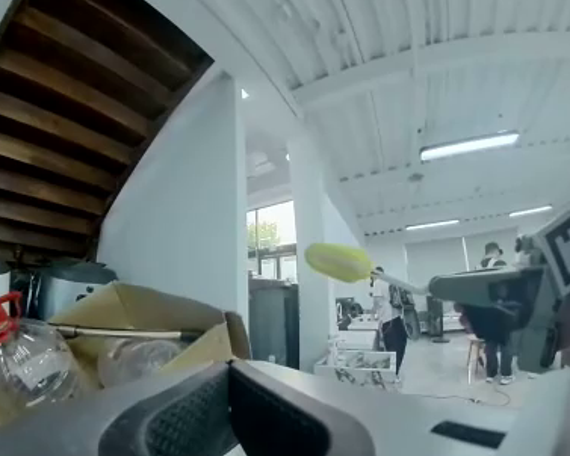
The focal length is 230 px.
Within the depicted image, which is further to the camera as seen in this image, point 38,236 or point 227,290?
point 38,236

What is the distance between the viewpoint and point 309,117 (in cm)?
218.9

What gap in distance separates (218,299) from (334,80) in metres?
1.844

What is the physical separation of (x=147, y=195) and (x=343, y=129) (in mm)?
2123

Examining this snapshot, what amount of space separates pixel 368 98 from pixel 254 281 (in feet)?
6.530

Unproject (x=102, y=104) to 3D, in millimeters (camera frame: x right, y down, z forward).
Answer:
(-1123, -855, 1093)

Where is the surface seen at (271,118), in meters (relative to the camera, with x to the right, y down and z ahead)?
(-0.087, -0.935, 1.881)

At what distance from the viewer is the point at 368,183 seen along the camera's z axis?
11.718 ft

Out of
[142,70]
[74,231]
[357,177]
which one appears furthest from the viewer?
[357,177]

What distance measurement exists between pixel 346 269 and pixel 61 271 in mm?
1398

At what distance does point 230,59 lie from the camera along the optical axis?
128.4 cm

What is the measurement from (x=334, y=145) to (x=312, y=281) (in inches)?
70.60

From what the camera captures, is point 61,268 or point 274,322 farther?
point 274,322

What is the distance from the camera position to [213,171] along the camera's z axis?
128.5 cm

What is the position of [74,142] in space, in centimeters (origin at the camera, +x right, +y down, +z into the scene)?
(-135.3, -63.3, 108.2)

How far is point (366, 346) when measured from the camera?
6.081 ft

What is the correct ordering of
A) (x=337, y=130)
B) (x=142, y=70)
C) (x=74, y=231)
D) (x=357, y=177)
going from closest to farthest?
(x=142, y=70) → (x=74, y=231) → (x=337, y=130) → (x=357, y=177)

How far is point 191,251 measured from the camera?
3.959ft

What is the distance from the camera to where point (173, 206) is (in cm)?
137.9

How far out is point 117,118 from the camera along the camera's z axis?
120.1 centimetres

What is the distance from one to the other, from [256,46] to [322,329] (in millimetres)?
2013

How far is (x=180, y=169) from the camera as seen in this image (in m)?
1.437

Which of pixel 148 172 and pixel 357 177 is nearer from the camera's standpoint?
pixel 148 172
